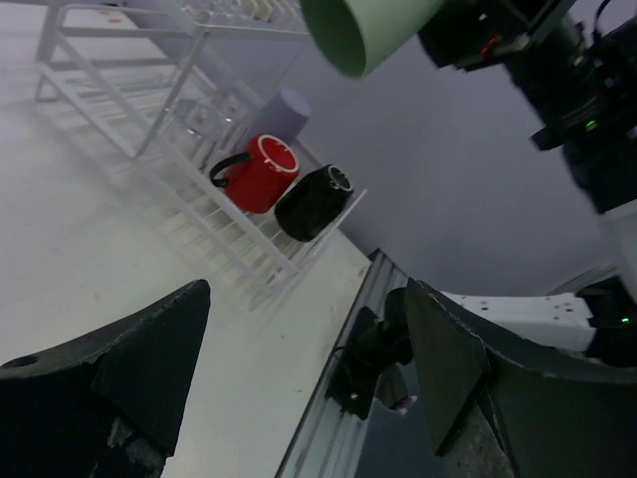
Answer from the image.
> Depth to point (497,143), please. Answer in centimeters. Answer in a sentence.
Point (497,143) has a depth from the camera of 68.7 cm.
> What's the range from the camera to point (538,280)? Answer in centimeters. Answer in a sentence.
Measured from the camera, point (538,280) is 77.3 cm away.
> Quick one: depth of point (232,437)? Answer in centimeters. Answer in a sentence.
Looking through the camera, point (232,437) is about 41.3 cm away.
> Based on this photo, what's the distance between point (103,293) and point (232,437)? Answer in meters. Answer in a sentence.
The actual distance between point (103,293) and point (232,437) is close to 0.207 m.
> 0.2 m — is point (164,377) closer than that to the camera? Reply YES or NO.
YES
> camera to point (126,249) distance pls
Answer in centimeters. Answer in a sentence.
The z-distance from the camera to point (126,249) is 45.8 cm.
